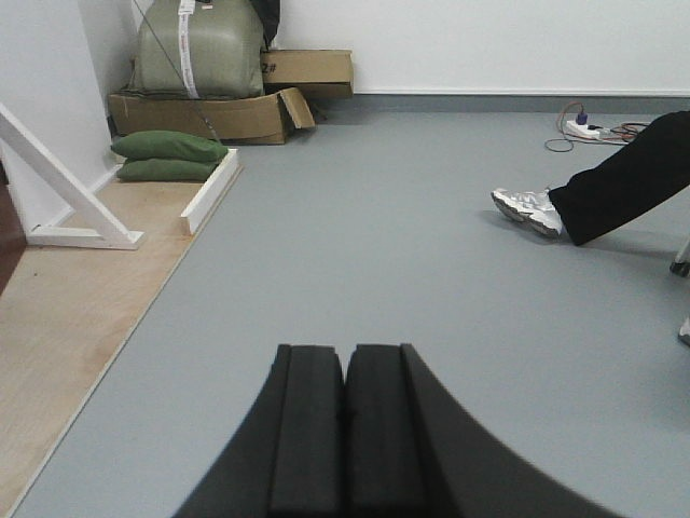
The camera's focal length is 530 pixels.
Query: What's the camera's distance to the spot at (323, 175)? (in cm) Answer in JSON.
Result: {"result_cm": 241.1}
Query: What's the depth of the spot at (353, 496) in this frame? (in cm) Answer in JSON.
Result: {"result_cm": 9.6}
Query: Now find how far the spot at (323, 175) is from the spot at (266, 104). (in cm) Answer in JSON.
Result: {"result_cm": 51.3}
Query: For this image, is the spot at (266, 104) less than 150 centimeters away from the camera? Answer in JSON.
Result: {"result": false}
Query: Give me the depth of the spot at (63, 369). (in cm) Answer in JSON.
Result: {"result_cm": 137.8}
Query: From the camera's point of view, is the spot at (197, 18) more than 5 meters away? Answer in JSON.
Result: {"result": false}
